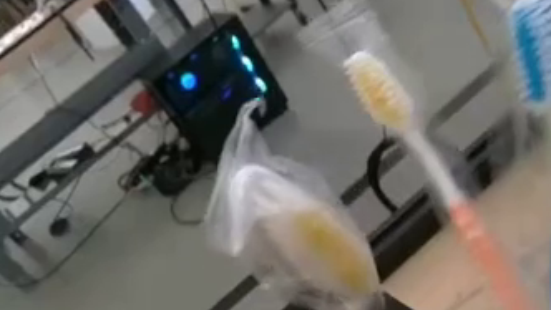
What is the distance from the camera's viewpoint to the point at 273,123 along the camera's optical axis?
2.456 m

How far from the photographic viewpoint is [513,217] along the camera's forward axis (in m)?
0.308

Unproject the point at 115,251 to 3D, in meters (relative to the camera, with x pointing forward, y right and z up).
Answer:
(2.332, -0.700, -0.423)

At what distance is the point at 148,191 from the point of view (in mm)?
2607

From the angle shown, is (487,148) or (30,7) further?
(30,7)

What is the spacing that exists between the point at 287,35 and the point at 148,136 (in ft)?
3.302

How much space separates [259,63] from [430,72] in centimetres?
73.6

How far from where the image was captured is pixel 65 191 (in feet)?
9.843

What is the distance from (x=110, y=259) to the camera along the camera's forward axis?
2.307 metres

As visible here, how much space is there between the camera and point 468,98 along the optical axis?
73.64 inches

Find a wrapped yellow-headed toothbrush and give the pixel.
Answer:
(309, 244)

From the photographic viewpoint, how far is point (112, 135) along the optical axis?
2647mm

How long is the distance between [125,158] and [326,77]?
3.929ft

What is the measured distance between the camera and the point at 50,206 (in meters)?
3.024

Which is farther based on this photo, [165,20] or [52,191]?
[165,20]

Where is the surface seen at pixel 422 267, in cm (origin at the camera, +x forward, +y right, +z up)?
(31.5, 8.8, -6.8)

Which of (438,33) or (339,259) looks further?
(438,33)

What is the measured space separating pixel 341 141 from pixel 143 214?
990 mm
